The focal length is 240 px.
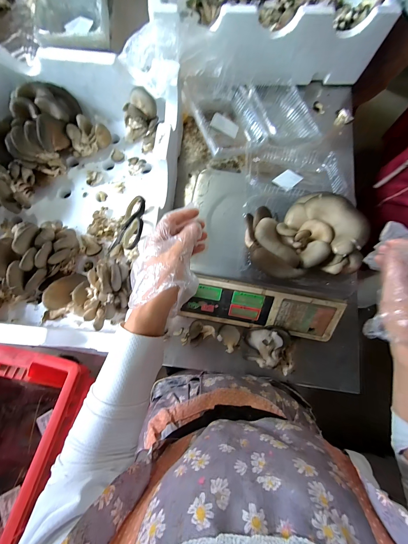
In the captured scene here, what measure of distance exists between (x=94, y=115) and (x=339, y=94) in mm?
712

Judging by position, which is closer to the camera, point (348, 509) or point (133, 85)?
point (348, 509)

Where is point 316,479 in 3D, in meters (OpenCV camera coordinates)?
(0.094, 0.173, 0.199)

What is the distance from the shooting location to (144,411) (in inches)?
12.05

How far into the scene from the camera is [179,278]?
263mm

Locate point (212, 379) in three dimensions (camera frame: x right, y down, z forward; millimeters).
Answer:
(16, 198, 439)

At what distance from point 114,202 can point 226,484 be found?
1.822ft

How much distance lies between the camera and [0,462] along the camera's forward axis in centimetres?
57.5

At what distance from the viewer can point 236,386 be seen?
40.9cm

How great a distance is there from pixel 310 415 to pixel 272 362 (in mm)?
110

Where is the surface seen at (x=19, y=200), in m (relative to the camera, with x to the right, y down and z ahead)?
(-0.389, -0.150, 0.501)

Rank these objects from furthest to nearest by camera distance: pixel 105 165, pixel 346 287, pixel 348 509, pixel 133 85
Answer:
pixel 105 165
pixel 133 85
pixel 346 287
pixel 348 509

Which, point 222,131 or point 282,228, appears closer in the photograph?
point 282,228

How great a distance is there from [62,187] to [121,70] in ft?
0.952

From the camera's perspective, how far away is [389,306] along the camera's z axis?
0.275 metres

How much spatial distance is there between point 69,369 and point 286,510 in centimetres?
41.2

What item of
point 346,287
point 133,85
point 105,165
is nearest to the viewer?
point 346,287

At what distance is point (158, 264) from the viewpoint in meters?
0.267

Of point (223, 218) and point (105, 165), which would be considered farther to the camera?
point (105, 165)

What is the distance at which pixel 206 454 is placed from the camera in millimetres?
232

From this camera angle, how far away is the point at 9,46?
0.723m

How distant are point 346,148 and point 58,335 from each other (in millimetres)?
831

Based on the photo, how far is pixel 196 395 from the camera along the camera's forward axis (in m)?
0.407
